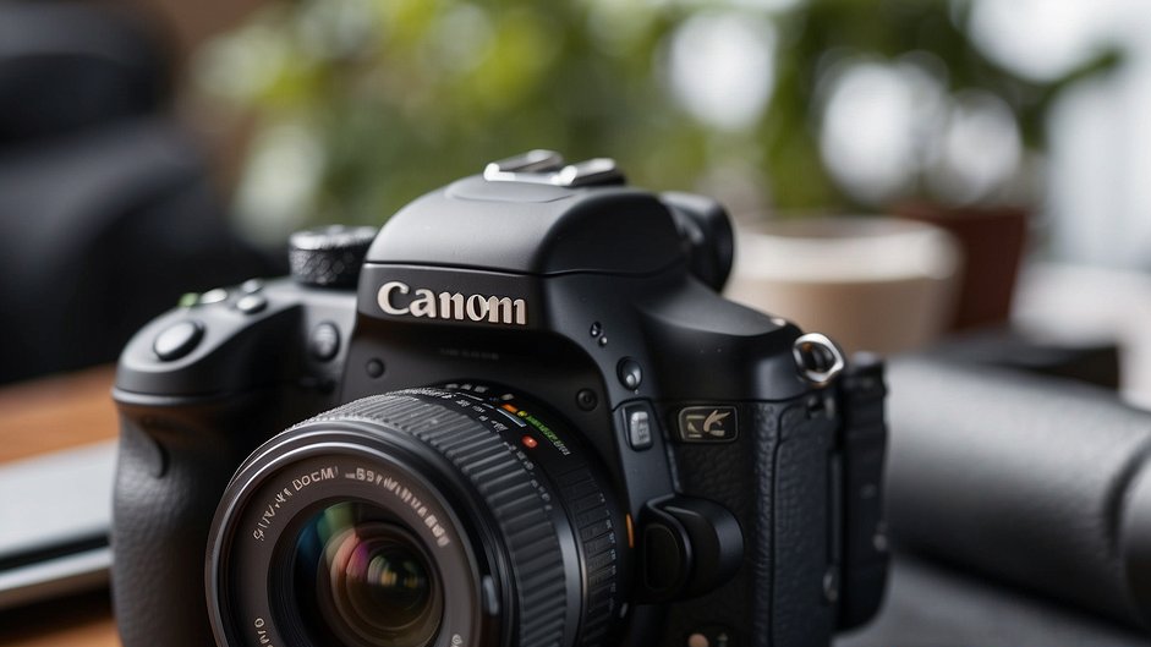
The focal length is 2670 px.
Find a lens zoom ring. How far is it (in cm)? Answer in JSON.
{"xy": [513, 528], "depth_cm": 47.8}
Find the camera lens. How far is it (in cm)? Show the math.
Location: (415, 571)
Endpoints: (218, 640), (619, 503)
Size in pixels = sqrt((619 - 218)**2 + (640 - 503)**2) = 424 px
True size ~ 7.8 cm
Depth = focal length * true size / size in pixels = 2670 * 7.8 / 424 = 49.1 cm
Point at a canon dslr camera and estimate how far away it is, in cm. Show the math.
Location: (493, 473)
Endpoints: (119, 509), (884, 432)
Size in pixels = sqrt((884 - 119)**2 + (509 - 432)**2) = 769 px
True size ~ 14.9 cm
Depth = focal length * true size / size in pixels = 2670 * 14.9 / 769 = 51.7 cm
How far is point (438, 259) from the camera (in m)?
0.51
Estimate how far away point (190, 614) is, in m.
0.55
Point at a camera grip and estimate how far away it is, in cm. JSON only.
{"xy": [171, 542], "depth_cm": 54.6}
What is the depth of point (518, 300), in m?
0.51
